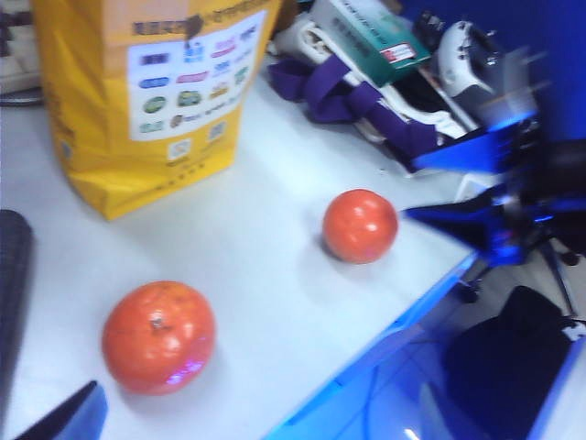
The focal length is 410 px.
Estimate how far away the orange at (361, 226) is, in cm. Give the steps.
True size ≈ 7.5 cm
Edges: (322, 226), (398, 226)
Size in pixels = 398 - 322 = 76 px
Depth = focal length * true size / size in pixels = 410 * 7.5 / 76 = 40.5 cm
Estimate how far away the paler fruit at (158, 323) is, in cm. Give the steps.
True size ≈ 7.4 cm
Edges: (158, 281), (158, 394)
Size in pixels = 394 - 281 = 113 px
Depth = focal length * true size / size in pixels = 410 * 7.4 / 113 = 26.8 cm
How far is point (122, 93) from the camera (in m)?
0.270
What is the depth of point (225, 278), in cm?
38.9
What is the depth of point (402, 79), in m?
0.598
